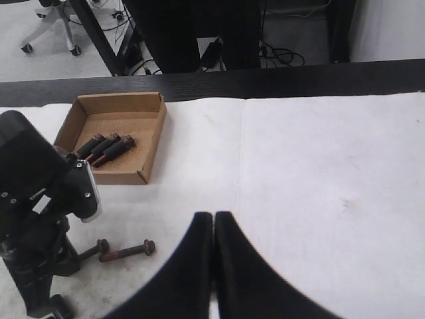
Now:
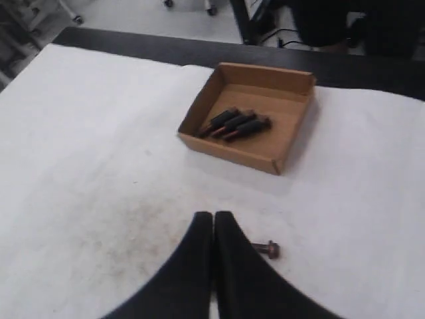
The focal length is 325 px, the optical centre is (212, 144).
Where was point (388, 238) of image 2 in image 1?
[236, 208]
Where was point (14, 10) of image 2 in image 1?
out of view
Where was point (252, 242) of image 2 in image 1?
[131, 246]
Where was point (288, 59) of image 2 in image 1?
[143, 84]
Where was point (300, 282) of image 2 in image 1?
hidden
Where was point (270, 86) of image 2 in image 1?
[128, 109]
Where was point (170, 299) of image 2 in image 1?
on the gripper
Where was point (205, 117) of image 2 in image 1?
[72, 150]
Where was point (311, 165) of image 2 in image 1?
[172, 168]
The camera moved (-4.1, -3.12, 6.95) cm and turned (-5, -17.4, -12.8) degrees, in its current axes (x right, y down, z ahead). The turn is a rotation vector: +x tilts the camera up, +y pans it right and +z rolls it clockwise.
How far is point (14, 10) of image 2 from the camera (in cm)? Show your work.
Same point in image 1: out of view, so can't triangulate
Depth by eye ≈ 249.9 cm
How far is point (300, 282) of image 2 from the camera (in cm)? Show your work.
Same point in image 1: hidden, so can't triangulate
Depth by eye ≈ 35.3 cm
